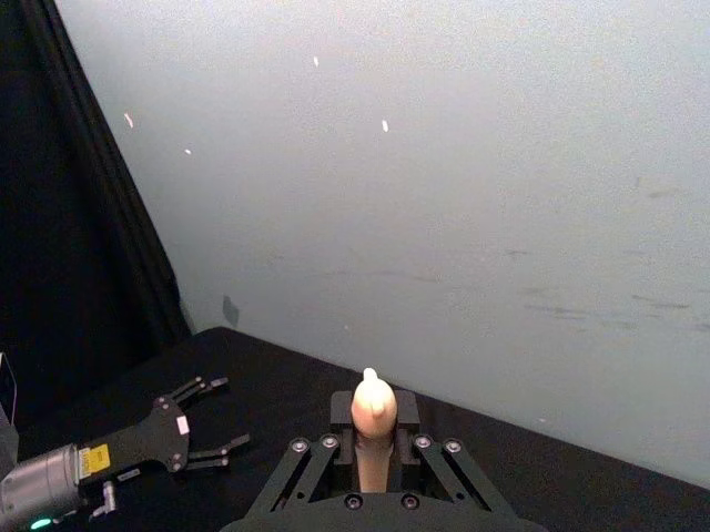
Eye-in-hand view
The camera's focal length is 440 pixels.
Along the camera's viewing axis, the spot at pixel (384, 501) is 3.8 inches out.
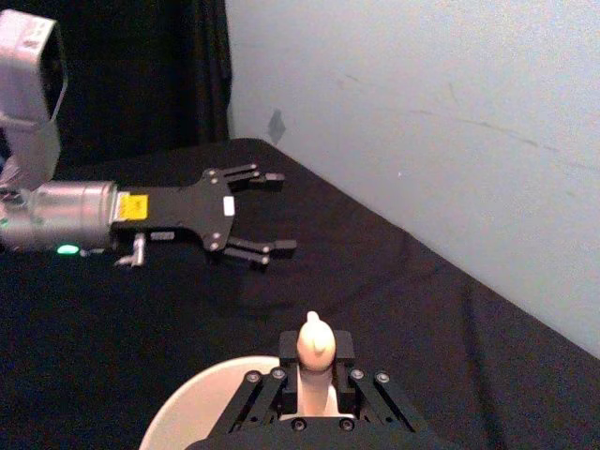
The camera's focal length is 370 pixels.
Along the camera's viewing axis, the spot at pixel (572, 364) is 13.8 inches out.
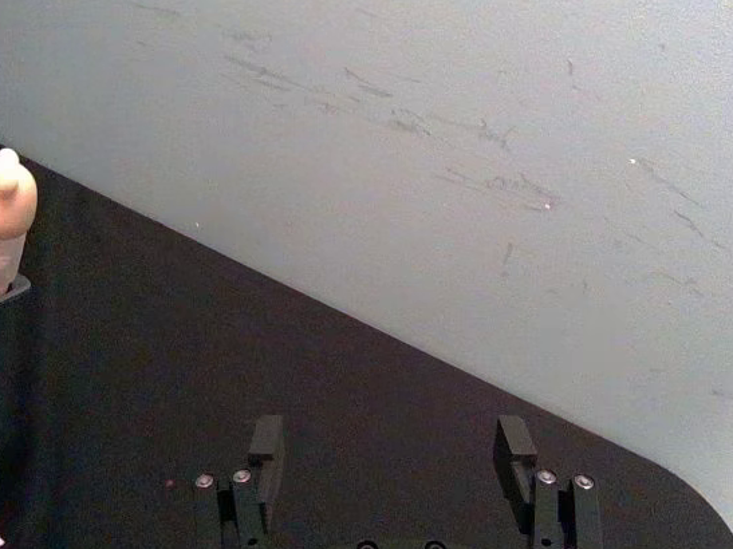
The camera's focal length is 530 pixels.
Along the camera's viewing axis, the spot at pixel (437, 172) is 15.5 inches out.
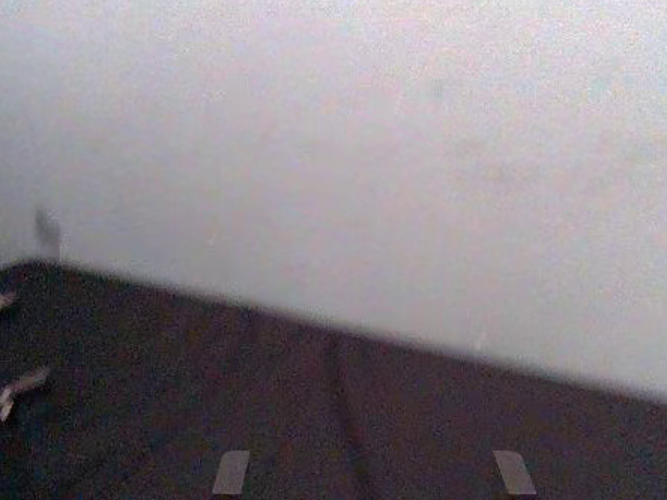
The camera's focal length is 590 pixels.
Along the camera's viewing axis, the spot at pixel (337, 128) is 18.2 inches out.
